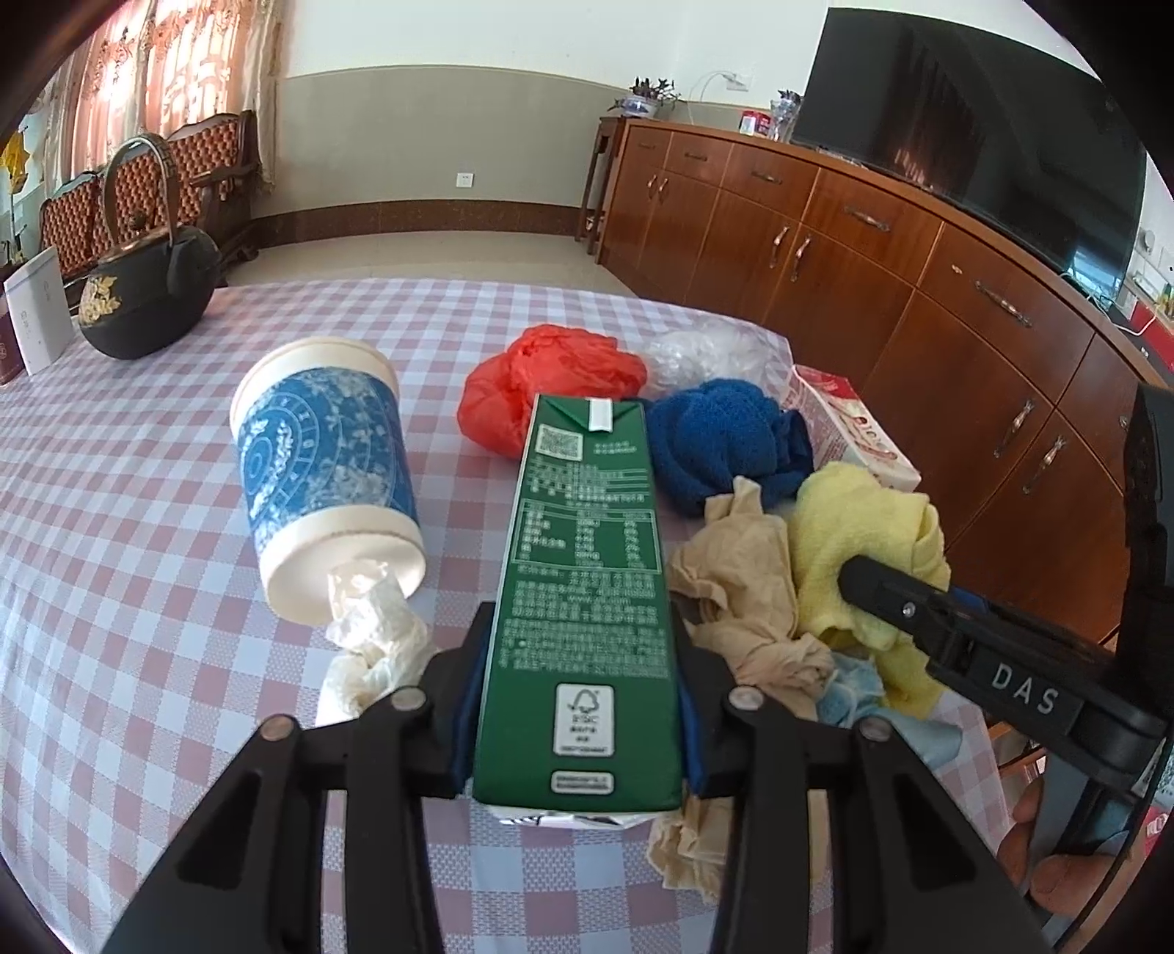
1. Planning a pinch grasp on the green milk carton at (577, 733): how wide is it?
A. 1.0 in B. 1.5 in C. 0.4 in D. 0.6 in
B
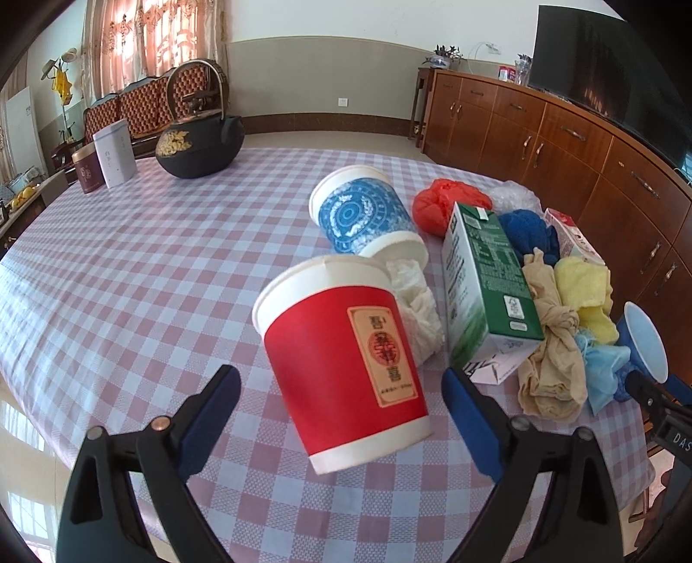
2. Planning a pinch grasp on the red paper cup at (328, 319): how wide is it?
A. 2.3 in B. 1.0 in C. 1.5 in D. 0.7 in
A
